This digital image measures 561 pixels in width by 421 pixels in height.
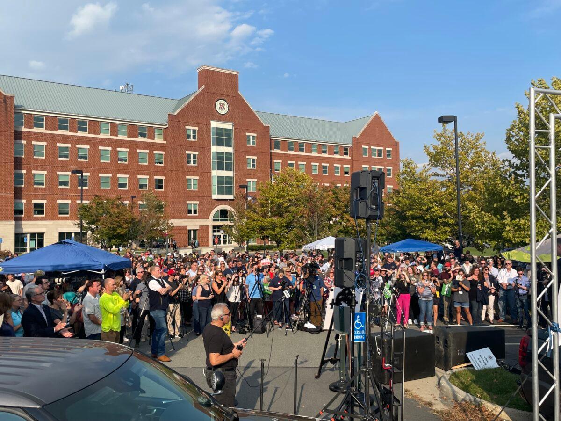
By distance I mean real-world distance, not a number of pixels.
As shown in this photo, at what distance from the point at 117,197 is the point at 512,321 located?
130ft

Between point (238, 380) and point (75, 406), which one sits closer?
point (75, 406)

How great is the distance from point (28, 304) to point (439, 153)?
33809mm

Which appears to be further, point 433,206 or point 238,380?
point 433,206

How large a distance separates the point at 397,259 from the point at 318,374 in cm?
1747

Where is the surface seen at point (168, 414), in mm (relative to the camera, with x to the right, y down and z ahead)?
(-819, 1484, 3354)

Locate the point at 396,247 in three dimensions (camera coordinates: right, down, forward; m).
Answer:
(6.40, 2.06, 25.45)

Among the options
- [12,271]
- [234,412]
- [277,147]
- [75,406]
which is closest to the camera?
[75,406]

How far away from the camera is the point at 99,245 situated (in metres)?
47.9

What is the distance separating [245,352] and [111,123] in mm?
49533

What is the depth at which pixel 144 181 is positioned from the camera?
56406mm

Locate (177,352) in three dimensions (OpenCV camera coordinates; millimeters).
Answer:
(-2422, 3349, 10859)

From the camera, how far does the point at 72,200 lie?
5297 cm

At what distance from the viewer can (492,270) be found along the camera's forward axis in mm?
16594

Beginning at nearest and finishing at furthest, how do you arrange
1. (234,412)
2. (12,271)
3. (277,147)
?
(234,412) < (12,271) < (277,147)

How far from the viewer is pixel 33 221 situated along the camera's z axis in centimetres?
5059

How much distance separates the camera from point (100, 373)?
3152mm

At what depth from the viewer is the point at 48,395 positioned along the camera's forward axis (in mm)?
2715

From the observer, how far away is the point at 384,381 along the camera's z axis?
27.0ft

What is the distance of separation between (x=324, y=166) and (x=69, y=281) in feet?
185

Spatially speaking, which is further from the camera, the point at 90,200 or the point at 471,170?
the point at 90,200

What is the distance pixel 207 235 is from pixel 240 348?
53609 millimetres

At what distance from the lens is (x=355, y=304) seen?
7.51 m
